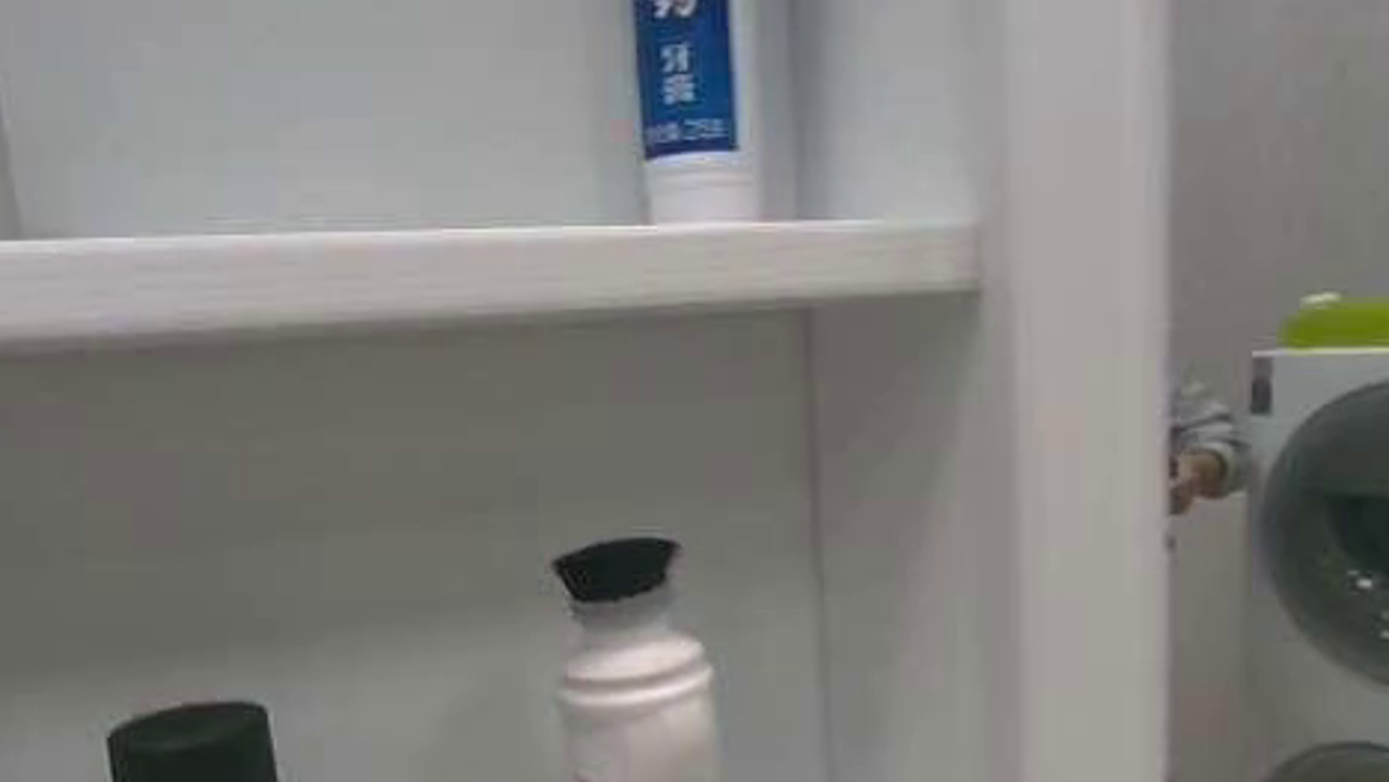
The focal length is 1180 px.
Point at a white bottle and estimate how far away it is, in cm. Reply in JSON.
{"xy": [637, 771], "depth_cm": 28.9}
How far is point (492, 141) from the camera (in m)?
0.325
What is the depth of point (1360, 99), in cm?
194.7
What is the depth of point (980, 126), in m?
0.279
